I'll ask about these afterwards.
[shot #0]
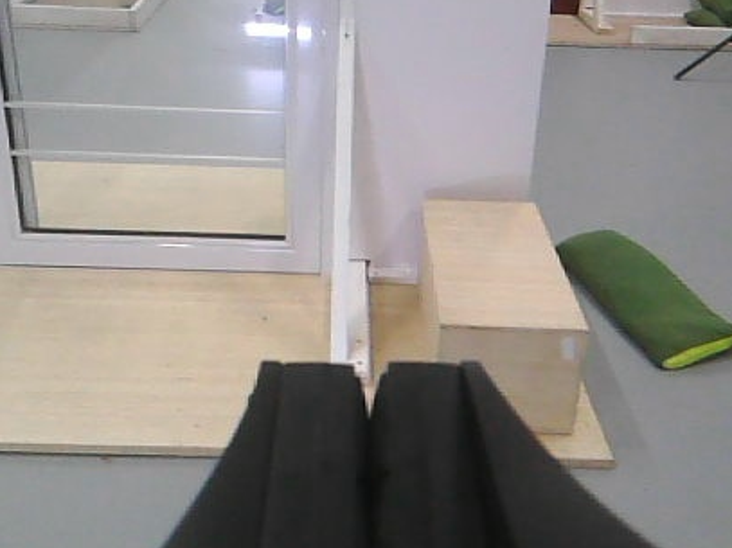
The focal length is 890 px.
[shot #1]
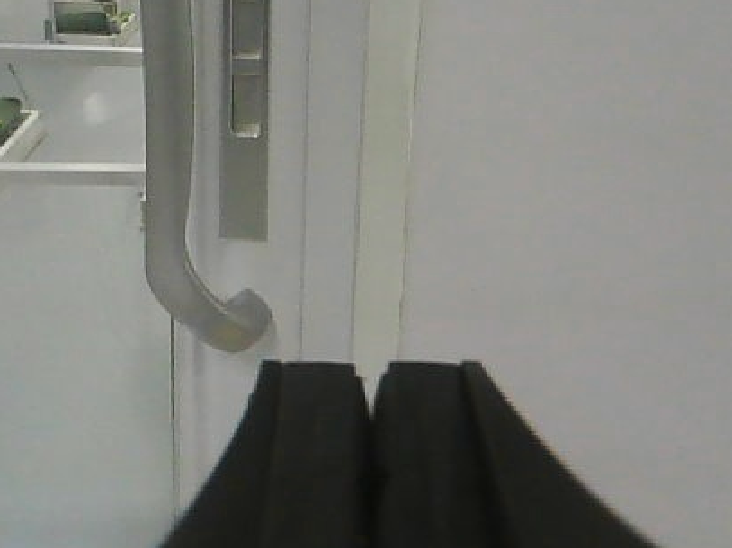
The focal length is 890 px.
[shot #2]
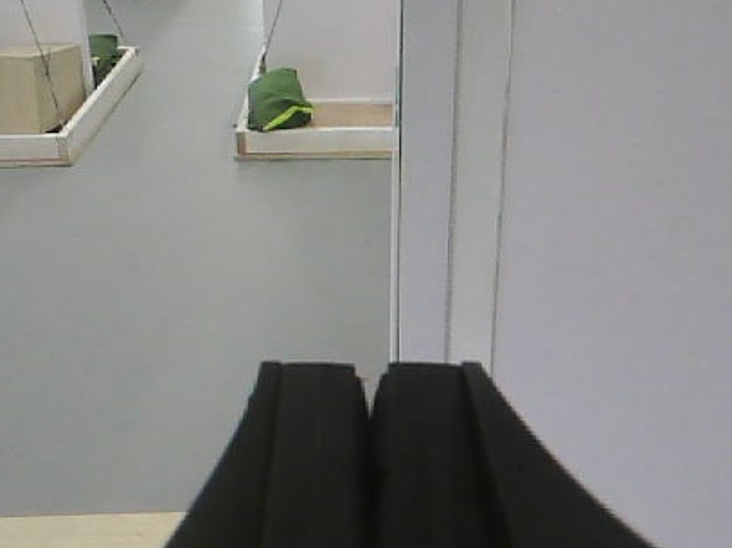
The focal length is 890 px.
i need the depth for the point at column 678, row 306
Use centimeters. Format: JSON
{"result_cm": 58}

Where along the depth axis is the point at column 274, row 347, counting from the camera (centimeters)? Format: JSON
{"result_cm": 188}

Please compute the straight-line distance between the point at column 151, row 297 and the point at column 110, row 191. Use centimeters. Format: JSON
{"result_cm": 68}

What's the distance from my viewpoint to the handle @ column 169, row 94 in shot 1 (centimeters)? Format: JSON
{"result_cm": 43}

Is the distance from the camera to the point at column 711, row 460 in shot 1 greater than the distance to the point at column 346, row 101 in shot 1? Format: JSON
{"result": true}

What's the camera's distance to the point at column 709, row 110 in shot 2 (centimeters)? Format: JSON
{"result_cm": 52}

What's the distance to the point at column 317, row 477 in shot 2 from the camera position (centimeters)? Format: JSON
{"result_cm": 9}

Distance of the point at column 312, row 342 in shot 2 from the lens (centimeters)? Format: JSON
{"result_cm": 189}

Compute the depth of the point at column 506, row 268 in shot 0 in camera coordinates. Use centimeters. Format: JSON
{"result_cm": 162}

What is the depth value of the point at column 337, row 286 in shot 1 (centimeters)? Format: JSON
{"result_cm": 53}

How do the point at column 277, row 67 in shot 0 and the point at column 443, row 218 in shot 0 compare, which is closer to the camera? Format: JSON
{"result": "point at column 277, row 67 in shot 0"}

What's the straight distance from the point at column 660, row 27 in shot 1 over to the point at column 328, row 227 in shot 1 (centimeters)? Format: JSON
{"result_cm": 22}

